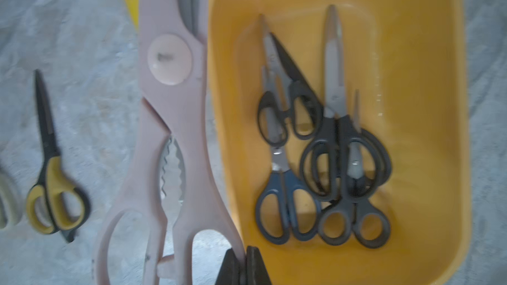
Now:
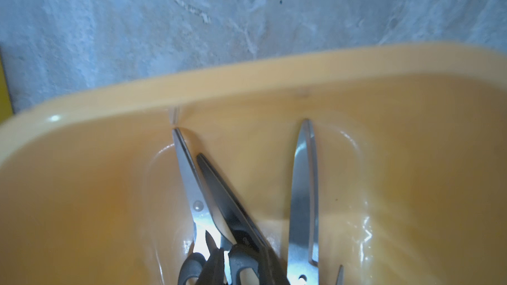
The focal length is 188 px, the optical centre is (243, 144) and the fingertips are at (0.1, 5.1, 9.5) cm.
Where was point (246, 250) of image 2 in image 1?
[299, 82]
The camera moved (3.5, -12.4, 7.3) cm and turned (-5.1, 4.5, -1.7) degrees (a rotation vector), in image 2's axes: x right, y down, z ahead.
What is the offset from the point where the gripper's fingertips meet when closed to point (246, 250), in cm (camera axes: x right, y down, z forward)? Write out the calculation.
Same point in image 1: (299, 82)
Lens distortion: small, but non-square pixels can throw off triangulation
Estimated depth ≈ 10.7 cm
Right of the camera ≈ 0.2 cm
Down from the camera ≈ 5.6 cm
Offset = (right, down, depth) - fingertips = (0.2, 5.6, 10.7) - (0.1, 5.1, 9.5) = (0.1, 0.5, 1.2) cm
Between the fingers? maybe
